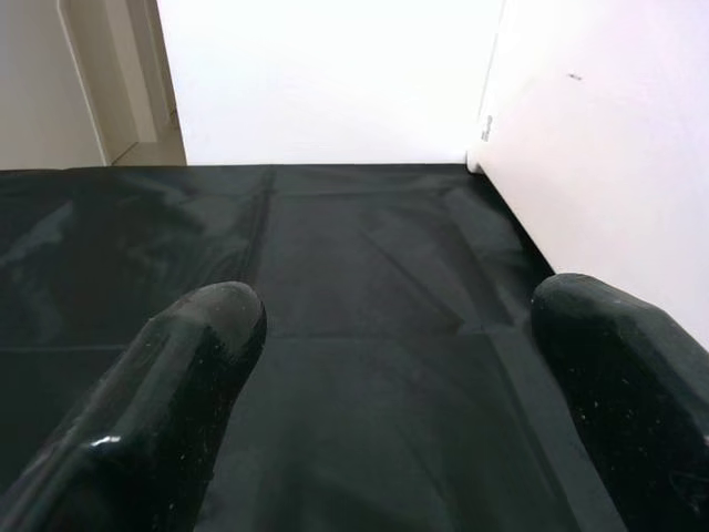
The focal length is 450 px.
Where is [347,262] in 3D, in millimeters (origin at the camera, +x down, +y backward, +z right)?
(-1, -377, -9)

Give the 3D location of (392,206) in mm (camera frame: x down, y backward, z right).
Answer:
(-58, -462, 35)

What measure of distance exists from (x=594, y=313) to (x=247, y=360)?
0.204 feet

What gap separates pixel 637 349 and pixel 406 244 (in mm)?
336

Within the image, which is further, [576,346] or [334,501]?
[334,501]

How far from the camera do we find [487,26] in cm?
47.7

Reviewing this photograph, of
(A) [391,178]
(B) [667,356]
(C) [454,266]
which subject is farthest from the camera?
(A) [391,178]

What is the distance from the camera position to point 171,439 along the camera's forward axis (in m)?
0.060

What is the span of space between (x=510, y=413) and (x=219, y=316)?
0.689ft

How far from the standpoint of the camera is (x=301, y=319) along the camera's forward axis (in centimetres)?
31.2

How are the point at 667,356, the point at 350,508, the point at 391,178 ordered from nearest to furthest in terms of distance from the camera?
the point at 667,356 → the point at 350,508 → the point at 391,178

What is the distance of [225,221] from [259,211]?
3.6 centimetres

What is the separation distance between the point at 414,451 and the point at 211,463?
16.9 cm

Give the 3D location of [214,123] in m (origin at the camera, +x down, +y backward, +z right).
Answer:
(-0.154, -0.499, -0.159)

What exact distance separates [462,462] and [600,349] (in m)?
0.166

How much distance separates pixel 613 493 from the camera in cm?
7.2

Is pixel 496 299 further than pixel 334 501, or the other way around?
pixel 496 299

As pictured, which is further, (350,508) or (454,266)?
(454,266)

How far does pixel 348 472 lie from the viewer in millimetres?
212

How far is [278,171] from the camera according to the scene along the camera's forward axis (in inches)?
20.64

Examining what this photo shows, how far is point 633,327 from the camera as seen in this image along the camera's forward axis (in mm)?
70

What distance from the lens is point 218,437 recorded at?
0.076 meters

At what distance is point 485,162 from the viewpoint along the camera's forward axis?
0.519 meters
